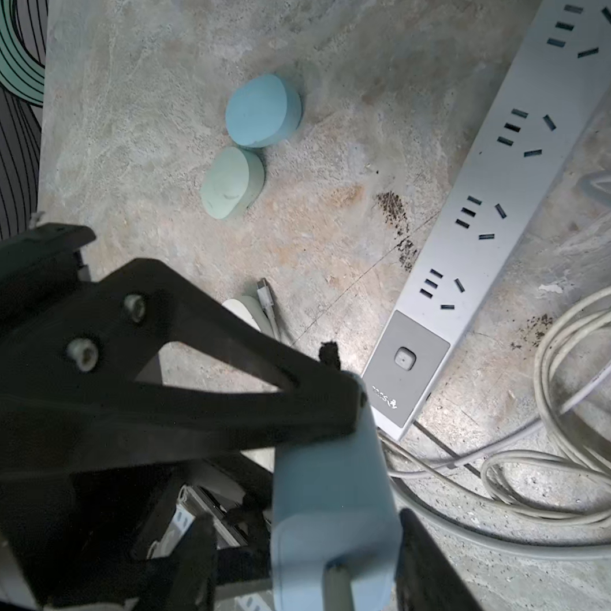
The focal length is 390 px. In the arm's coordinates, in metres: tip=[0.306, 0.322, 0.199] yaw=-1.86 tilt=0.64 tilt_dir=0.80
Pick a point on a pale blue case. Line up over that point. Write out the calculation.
Pale blue case: at (329, 503)
Where the gripper would land: (296, 532)
Error right in the picture ≈ 0.012 m
Error up in the picture ≈ 0.015 m
Picture right, in the arm's axes = (cos(yaw), sin(yaw)) = (cos(-1.86), sin(-1.86)) = (-0.285, -0.958)
Picture up, in the arm's axes = (-sin(yaw), cos(yaw)) = (0.958, -0.285)
Move = error right · picture right + error up · picture up = 0.012 · (-0.285, -0.958) + 0.015 · (0.958, -0.285) = (0.011, -0.016) m
Goal = tip + move = (0.306, 0.322) + (0.011, -0.016) = (0.317, 0.306) m
Length of the move = √(0.011² + (-0.016)²) = 0.019 m
Lined up before the move (within 0.02 m)? 0.019 < 0.02, so yes
